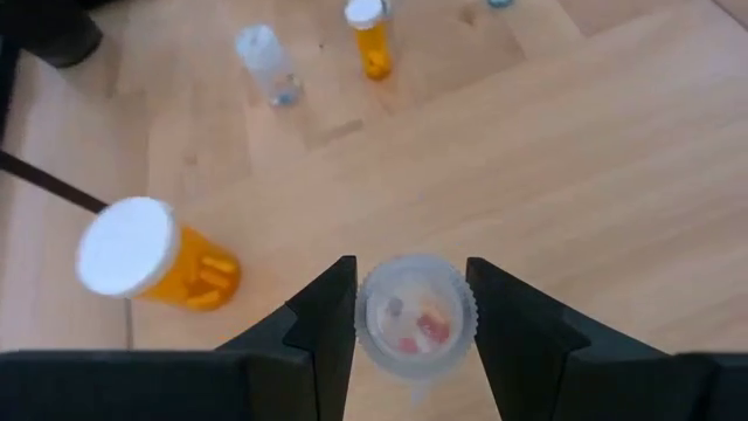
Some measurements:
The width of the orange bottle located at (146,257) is 4.2 centimeters.
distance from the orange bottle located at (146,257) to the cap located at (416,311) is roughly 12.6 centimeters
